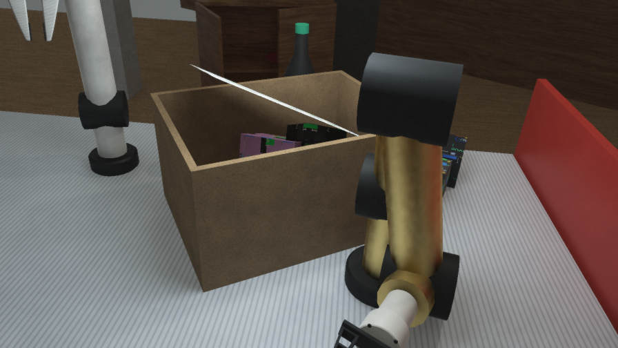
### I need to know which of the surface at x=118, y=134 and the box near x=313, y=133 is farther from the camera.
The surface at x=118, y=134.

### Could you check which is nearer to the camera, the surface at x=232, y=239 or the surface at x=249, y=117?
The surface at x=232, y=239.

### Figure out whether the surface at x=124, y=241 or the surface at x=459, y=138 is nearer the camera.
The surface at x=124, y=241.

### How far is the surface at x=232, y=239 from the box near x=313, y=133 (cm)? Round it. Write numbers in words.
Twenty-two centimetres.

